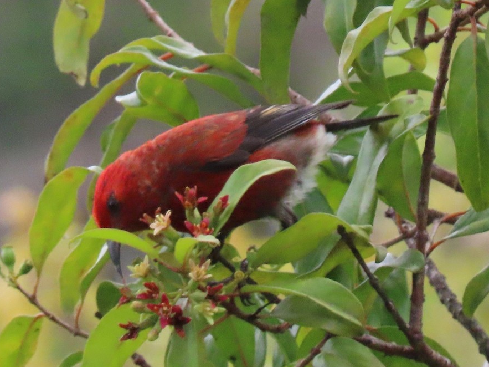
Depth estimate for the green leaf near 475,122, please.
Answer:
40.0 centimeters
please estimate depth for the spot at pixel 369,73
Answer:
42.3 centimeters
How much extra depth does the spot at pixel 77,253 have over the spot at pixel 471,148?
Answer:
7.0 centimeters
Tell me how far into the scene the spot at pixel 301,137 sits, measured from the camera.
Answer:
59.0 centimeters
